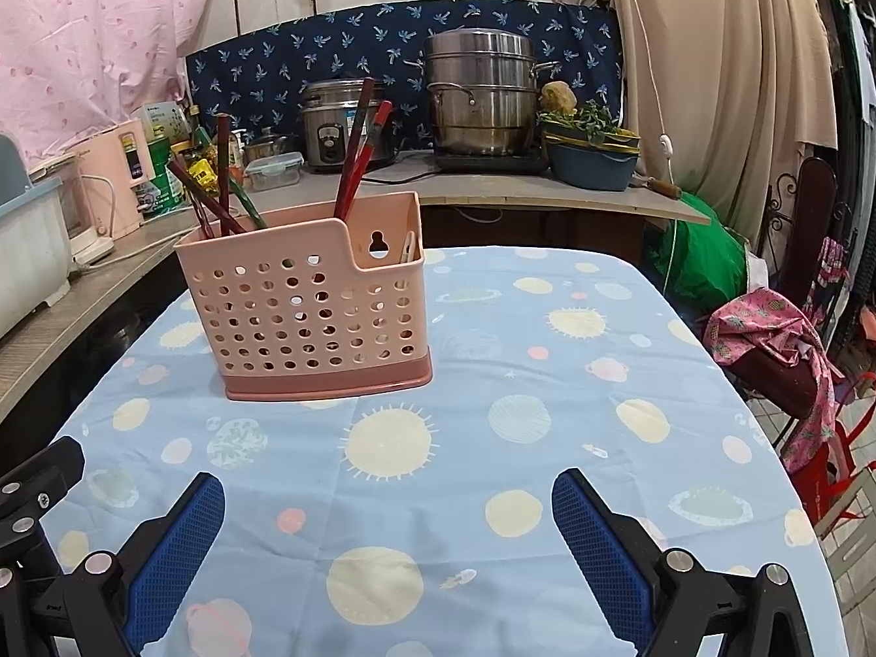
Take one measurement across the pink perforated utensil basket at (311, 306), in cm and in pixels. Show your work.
Physical size: about 15.9 cm
Edge pixels: (294, 206), (320, 398)
Size in pixels = sqrt((320 - 294)^2 + (398 - 206)^2) = 194 px
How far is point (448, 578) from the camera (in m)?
0.199
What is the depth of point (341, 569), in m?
0.210
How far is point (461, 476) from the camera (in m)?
0.255
